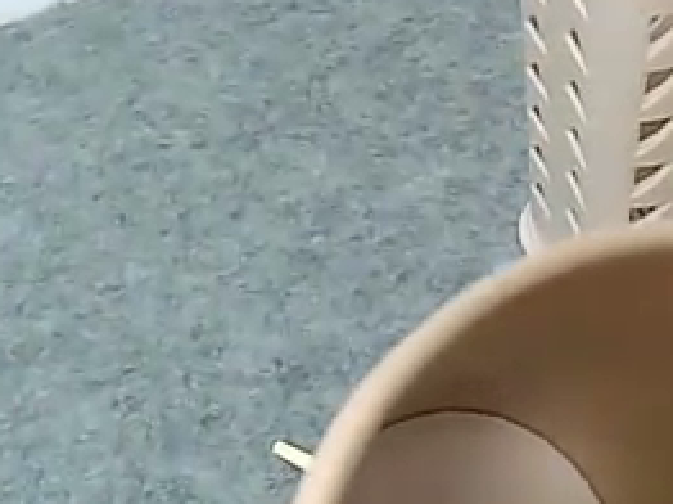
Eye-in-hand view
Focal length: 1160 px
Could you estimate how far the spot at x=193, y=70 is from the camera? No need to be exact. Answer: 0.47 m
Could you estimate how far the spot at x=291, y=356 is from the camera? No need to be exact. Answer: 0.37 m
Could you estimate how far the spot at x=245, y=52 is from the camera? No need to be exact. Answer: 0.47 m
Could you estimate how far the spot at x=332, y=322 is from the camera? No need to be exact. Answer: 0.38 m
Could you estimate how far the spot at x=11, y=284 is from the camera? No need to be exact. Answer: 0.41 m
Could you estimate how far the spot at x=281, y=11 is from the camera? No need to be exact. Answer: 0.48 m
